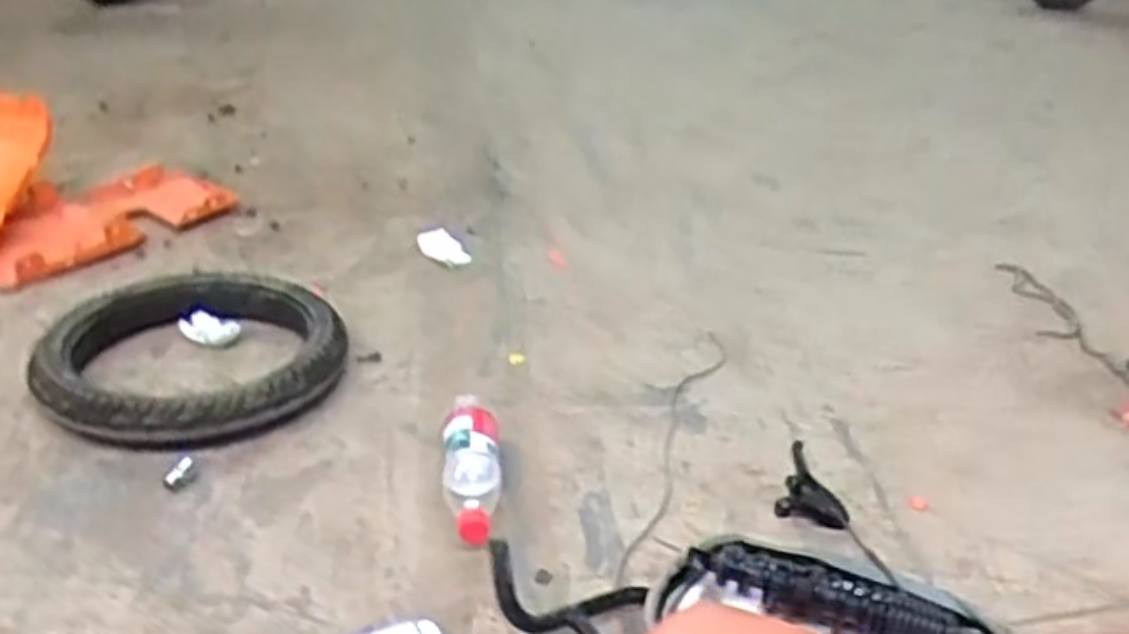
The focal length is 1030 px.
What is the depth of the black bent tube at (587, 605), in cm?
95.5
